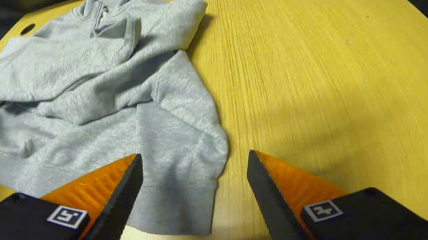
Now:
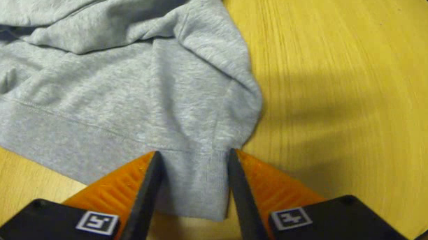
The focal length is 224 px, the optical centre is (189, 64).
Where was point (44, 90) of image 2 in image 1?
[59, 154]
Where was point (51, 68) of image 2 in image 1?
[61, 137]
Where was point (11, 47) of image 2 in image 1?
[22, 117]
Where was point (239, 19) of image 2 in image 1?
[208, 71]
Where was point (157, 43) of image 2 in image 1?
[139, 108]
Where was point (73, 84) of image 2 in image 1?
[81, 148]
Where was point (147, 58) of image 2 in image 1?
[134, 121]
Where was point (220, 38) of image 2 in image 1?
[189, 97]
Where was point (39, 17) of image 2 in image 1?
[40, 94]
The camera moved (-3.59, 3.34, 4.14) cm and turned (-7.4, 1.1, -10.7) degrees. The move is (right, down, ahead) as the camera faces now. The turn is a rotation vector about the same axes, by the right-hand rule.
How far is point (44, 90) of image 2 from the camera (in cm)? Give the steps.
In image 1: (59, 154)
Lens distortion: too large to triangulate
Depth by eye ≈ 16.7 cm
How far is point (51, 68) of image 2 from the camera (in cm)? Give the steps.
In image 1: (61, 137)
Lens distortion: too large to triangulate
Depth by eye ≈ 18.3 cm
